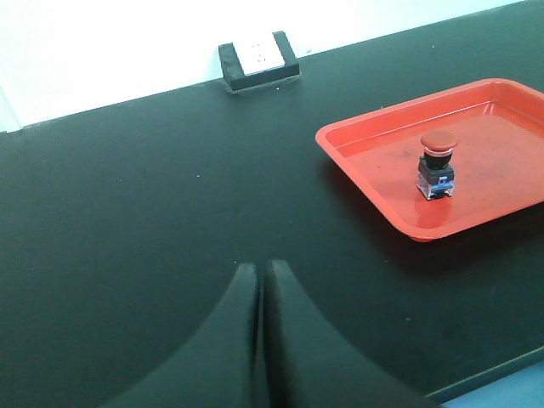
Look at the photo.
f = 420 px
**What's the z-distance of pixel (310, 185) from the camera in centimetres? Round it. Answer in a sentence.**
It's 56 centimetres away.

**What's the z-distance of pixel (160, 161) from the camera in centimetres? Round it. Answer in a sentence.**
It's 66 centimetres away.

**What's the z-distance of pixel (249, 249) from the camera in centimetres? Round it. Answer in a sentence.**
It's 48 centimetres away.

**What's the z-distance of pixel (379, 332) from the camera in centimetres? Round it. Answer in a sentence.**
It's 37 centimetres away.

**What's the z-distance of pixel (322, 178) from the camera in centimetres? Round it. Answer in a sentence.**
It's 57 centimetres away.

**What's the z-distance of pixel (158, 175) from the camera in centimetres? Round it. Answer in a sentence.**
It's 63 centimetres away.

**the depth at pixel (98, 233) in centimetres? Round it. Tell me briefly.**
Estimated at 54 centimetres.

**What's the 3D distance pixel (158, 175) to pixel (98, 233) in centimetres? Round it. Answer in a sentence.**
It comes to 13 centimetres.

